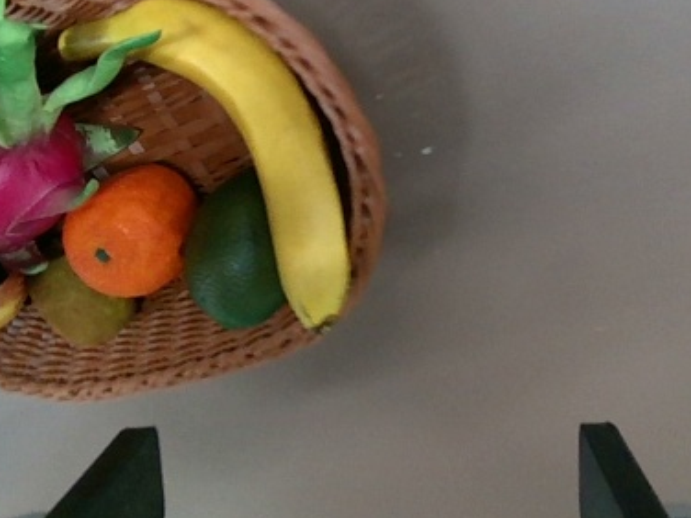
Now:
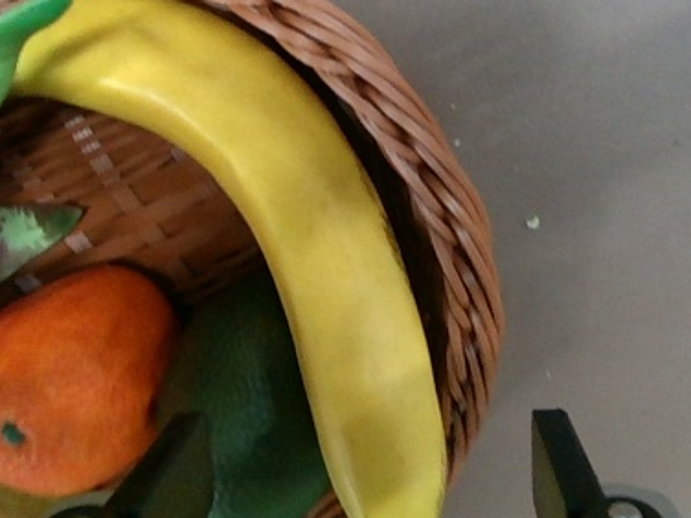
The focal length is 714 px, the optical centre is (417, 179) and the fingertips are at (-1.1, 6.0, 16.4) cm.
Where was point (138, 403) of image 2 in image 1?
[175, 243]
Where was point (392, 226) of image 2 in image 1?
[325, 143]
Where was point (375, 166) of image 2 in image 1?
[316, 108]
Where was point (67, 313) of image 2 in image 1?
[133, 187]
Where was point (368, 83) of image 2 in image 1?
[309, 63]
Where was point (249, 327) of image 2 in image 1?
[240, 202]
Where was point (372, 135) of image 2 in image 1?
[311, 91]
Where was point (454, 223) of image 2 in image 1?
[355, 142]
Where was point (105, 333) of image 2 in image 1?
[156, 200]
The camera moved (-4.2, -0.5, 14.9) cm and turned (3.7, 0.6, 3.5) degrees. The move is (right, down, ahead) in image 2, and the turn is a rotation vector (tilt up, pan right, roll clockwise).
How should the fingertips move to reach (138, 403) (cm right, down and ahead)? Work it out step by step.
Same point in image 1: (175, 243)
Lens distortion: small
With the camera's turn undone = (175, 243) rotated by (-3.7, -0.6, -3.5) degrees = (170, 305)
Parallax in y = 305 - 403 = -98 px
Pixels from centre = 305 - 179 = 126 px
Depth = (focal length * move down - pixels from centre * move ahead) / parallax = (714 * (-0.5) - 126 * 14.9) / (-98) = (-357 - 1877.4) / (-98) = -2234.4 / (-98) = 22.8 cm
Right of the camera = (x - centre x) * depth / focal length = (138 - 417) * 22.8 / 714 = -8.9 cm
Down from the camera = (y - centre y) * depth / focal length = (403 - 179) * 22.8 / 714 = 7.2 cm
From the fingertips = (right, down, depth) - fingertips = (-8.9, 7.2, 22.8) - (-1.1, 6.0, 16.4) = (-7.8, 1.2, 6.4) cm
Between the fingers? no
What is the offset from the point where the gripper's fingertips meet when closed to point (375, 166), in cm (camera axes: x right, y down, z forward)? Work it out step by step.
Same point in image 1: (316, 108)
Lens distortion: small
With the camera's turn undone = (316, 108) rotated by (-3.7, -0.6, -3.5) degrees = (306, 161)
Parallax in x = 306 - 375 = -69 px
Pixels from centre = 306 - 417 = -111 px
Depth = (focal length * move right - pixels from centre * move ahead) / parallax = (714 * (-4.2) - (-111) * 14.9) / (-69) = (-2998.8 - (-1653.9)) / (-69) = -1344.9 / (-69) = 19.5 cm
Right of the camera = (x - centre x) * depth / focal length = (375 - 417) * 19.5 / 714 = -1.1 cm
Down from the camera = (y - centre y) * depth / focal length = (166 - 179) * 19.5 / 714 = -0.4 cm
From the fingertips = (right, down, depth) - fingertips = (-1.1, -0.4, 19.5) - (-1.1, 6.0, 16.4) = (0.0, -6.4, 3.1) cm
Between the fingers? no
